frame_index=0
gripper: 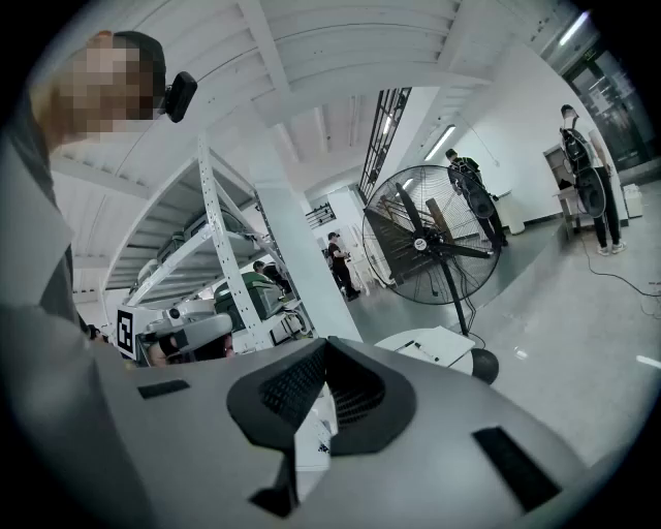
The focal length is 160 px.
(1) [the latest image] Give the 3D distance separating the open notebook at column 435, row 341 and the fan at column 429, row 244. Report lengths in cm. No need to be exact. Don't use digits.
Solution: forty-seven centimetres
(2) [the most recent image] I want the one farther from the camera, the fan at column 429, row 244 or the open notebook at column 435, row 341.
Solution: the fan
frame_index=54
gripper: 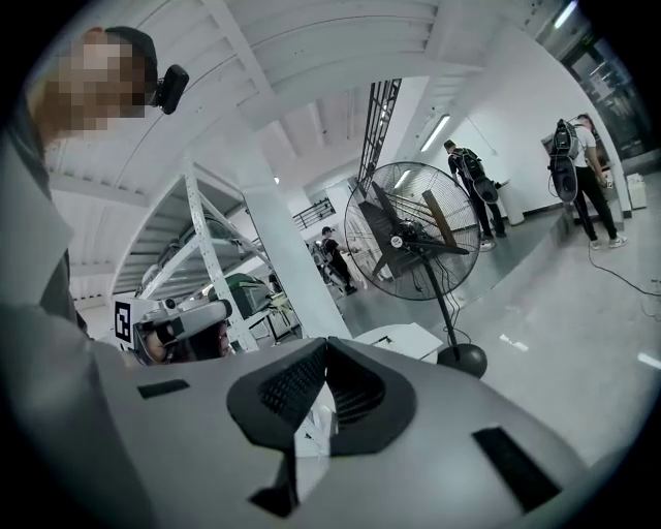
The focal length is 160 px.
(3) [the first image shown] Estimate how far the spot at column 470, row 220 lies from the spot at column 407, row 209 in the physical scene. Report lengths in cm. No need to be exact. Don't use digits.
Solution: thirty-two centimetres
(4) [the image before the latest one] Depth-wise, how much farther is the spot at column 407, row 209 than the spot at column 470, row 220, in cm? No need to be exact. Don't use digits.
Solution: twenty centimetres
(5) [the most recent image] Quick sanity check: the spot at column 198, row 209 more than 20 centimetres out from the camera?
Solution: yep
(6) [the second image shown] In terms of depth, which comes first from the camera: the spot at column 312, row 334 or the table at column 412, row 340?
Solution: the table at column 412, row 340
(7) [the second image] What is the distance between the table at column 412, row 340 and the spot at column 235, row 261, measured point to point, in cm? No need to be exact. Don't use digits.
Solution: one hundred twenty-three centimetres
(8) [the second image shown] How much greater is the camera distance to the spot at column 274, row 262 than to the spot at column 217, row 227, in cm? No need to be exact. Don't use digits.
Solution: twenty-four centimetres
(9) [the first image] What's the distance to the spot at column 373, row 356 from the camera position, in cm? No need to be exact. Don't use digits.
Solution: seven centimetres
